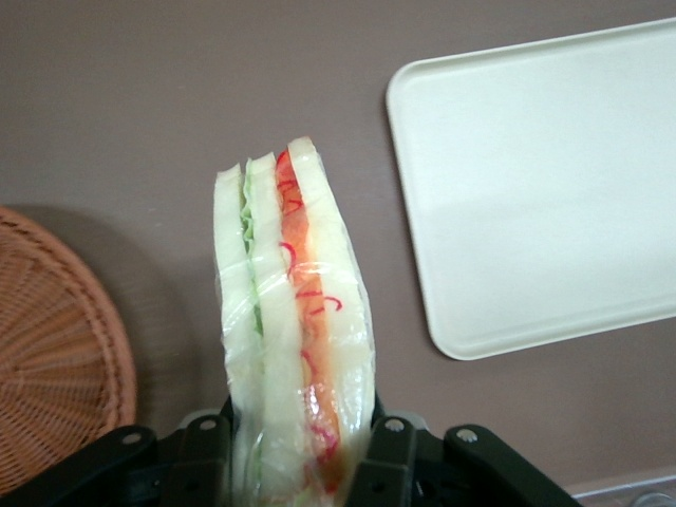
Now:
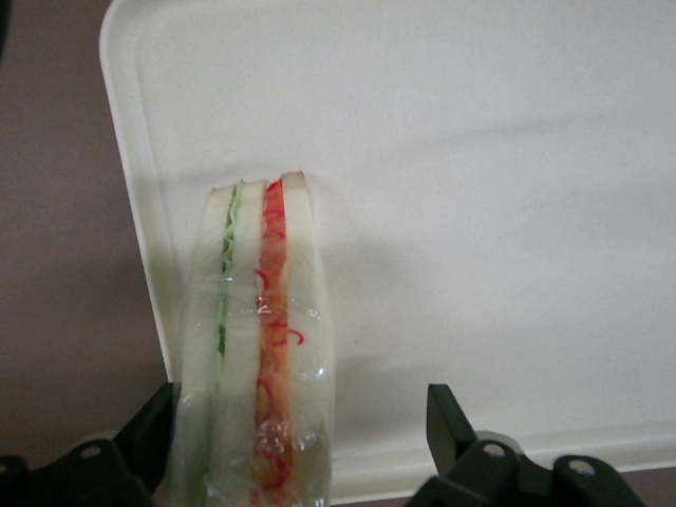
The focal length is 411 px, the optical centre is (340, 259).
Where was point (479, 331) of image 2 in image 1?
[585, 242]
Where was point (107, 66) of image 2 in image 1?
[388, 103]
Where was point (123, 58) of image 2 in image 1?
[393, 100]
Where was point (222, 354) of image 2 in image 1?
moved
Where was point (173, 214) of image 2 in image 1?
[416, 183]
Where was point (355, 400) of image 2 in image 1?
[520, 289]
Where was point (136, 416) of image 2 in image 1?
on the gripper
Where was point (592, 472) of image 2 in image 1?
on the gripper
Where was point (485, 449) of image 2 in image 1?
on the gripper
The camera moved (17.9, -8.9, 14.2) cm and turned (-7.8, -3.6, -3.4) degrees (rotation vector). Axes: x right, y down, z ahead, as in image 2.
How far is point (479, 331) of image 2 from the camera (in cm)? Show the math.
Same point in image 1: (585, 242)
Lens distortion: small
Corrected for the turn = (585, 242) rotated by (7.8, 3.6, 3.4) degrees = (627, 200)
Disparity in x = 627 - 479 = 148 px
Pixels from centre = 627 - 340 = 287 px
Depth = (focal length * move right - pixels from centre * move ahead) / disparity = (411 * 17.9 - 287 * 14.2) / 148 = (7356.9 - 4075.4) / 148 = 3281.5 / 148 = 22.2 cm
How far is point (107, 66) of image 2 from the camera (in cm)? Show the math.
Same point in image 1: (388, 103)
Lens distortion: small
Corrected for the turn = (388, 103) rotated by (7.8, 3.6, 3.4) degrees = (430, 37)
Disparity in x = 430 - 107 = 323 px
Pixels from centre = 430 - 340 = 90 px
Depth = (focal length * move right - pixels from centre * move ahead) / disparity = (411 * 17.9 - 90 * 14.2) / 323 = (7356.9 - 1278) / 323 = 6078.9 / 323 = 18.8 cm
